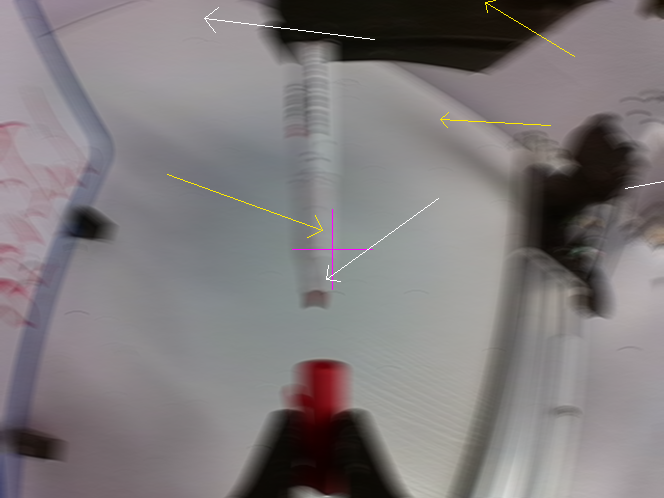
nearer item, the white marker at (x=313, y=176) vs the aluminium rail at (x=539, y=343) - the white marker
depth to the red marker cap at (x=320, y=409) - 8.3 centimetres
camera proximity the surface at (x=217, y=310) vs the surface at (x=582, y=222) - the surface at (x=217, y=310)
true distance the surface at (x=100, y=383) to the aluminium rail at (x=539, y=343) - 36.2 centimetres
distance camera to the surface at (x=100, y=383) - 17.9 centimetres
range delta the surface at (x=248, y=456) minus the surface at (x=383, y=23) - 10.8 centimetres
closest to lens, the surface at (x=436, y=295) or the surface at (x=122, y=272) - the surface at (x=122, y=272)
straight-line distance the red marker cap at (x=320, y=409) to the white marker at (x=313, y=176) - 5.8 centimetres
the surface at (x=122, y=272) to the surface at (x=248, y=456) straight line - 15.1 centimetres
